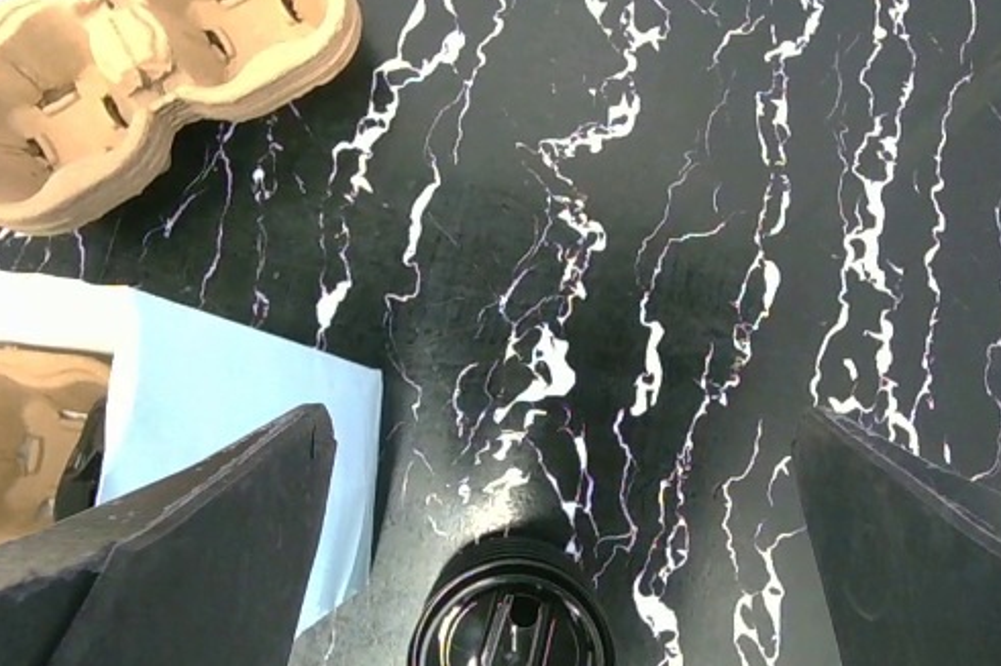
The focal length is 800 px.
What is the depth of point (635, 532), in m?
0.424
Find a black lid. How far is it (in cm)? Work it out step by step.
Pixel: (510, 652)
Opposite edges: (410, 655), (612, 655)
Size in the image = 612 - 410 = 202 px
Actual size ≈ 8.6 cm
Distance = focal length · actual size / size in the image = 800 · 8.6 / 202 = 34.1 cm
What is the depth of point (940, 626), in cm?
9.2
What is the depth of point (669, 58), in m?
0.463
